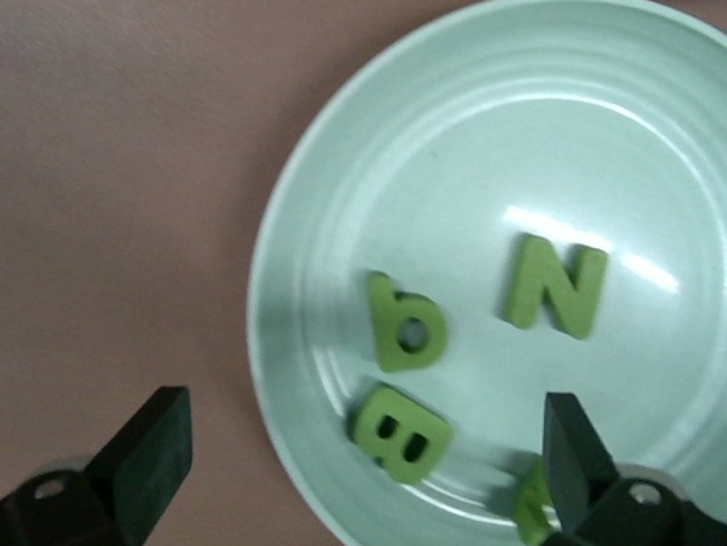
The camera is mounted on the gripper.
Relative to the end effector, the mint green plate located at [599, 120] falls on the right.
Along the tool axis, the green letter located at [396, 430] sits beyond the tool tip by 2.9 centimetres.
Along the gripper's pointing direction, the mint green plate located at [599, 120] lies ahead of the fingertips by 4.9 centimetres.
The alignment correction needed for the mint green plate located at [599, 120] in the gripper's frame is 7.6 centimetres right and 8.3 centimetres up.
